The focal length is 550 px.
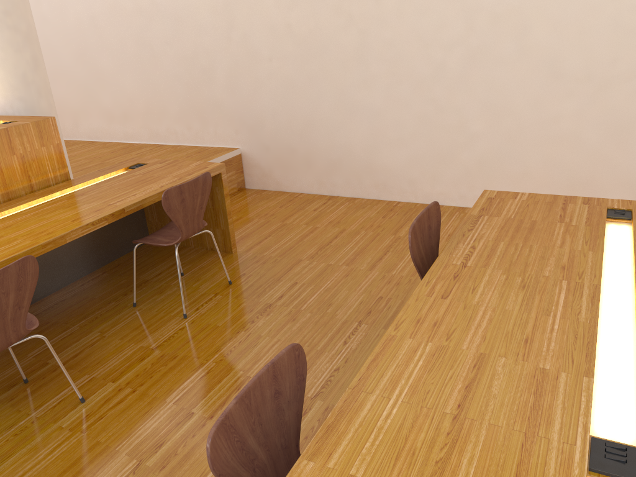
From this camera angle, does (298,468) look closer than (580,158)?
Yes

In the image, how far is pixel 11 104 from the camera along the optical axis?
350 centimetres

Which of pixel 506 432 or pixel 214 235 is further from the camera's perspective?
pixel 214 235

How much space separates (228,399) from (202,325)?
637mm

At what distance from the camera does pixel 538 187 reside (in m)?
3.87

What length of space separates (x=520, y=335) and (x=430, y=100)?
283 centimetres

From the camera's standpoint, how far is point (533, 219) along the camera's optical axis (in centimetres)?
221

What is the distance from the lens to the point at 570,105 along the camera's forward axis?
3582 mm

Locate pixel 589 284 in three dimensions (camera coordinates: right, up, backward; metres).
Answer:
(0.83, -0.14, -1.69)

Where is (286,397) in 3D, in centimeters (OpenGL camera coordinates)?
(-8, -38, -132)

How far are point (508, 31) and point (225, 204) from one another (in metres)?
2.15

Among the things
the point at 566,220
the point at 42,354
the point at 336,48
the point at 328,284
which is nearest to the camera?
the point at 566,220

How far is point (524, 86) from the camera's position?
3.66 metres

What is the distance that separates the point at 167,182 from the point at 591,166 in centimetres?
273

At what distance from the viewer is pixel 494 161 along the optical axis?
3.94 m

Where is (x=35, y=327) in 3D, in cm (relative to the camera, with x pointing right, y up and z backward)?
(-109, -34, -212)

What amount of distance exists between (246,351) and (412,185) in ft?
7.33

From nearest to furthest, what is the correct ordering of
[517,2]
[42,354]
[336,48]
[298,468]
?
[298,468]
[42,354]
[517,2]
[336,48]

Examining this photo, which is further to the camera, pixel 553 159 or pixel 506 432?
pixel 553 159

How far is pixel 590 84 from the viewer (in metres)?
3.48

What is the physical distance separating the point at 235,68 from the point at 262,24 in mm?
450

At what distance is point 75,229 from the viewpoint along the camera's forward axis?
252 cm

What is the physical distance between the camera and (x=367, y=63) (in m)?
4.09
